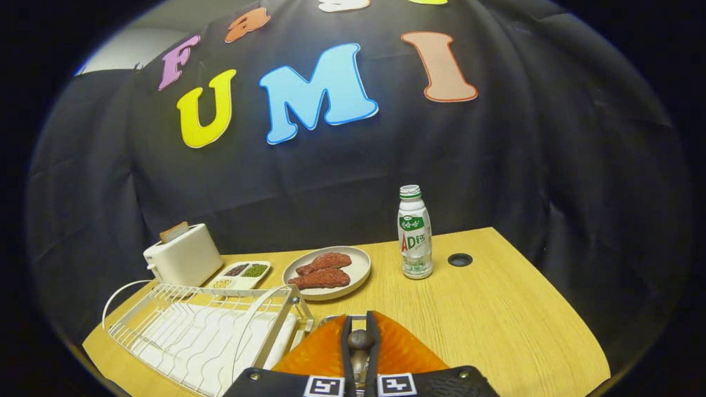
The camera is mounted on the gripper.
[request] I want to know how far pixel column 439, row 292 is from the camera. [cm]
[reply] 34.2
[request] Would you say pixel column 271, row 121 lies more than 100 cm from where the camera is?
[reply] No
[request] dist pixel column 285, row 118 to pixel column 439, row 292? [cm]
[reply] 62.2
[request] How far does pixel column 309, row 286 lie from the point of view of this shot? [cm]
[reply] 42.1
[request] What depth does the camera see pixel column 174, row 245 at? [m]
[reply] 0.433
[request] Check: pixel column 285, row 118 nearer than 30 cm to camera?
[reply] No
